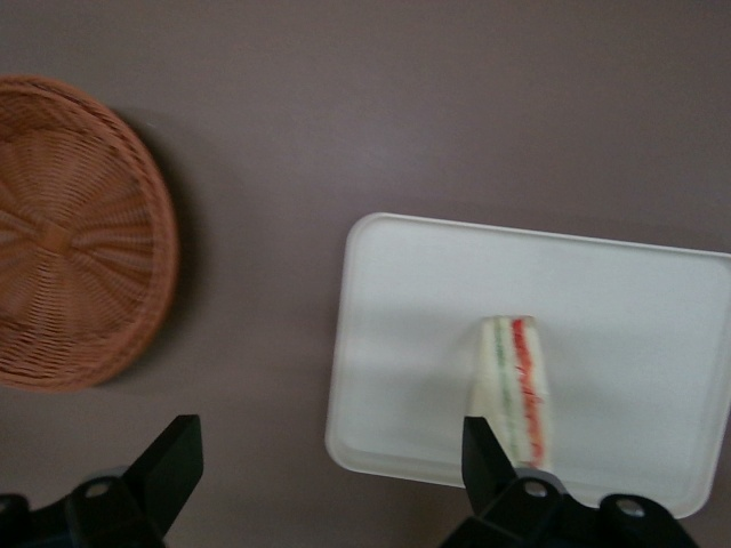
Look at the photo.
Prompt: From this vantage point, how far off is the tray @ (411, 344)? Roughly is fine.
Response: 17 in

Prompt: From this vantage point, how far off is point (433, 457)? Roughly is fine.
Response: 18 in

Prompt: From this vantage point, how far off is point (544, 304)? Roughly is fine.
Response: 17 in

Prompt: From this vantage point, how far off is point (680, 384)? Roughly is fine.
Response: 17 in

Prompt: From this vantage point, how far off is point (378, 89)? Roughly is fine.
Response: 16 in

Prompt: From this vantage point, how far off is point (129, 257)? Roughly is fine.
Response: 17 in

